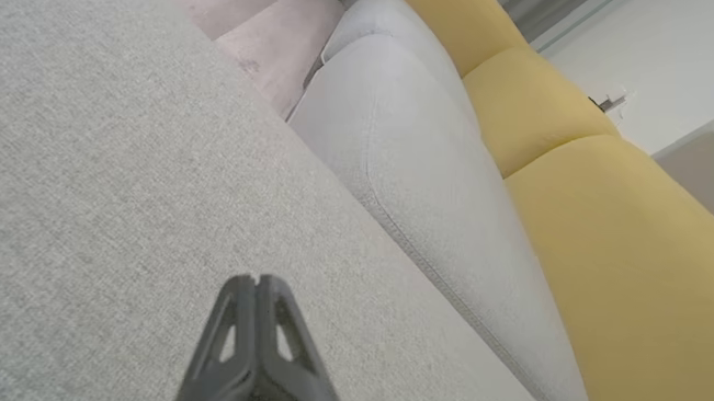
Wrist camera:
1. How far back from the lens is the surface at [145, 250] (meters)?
roughly 0.190 meters
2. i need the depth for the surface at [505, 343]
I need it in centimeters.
roughly 70.0 centimeters
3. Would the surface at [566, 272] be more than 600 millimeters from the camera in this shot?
yes
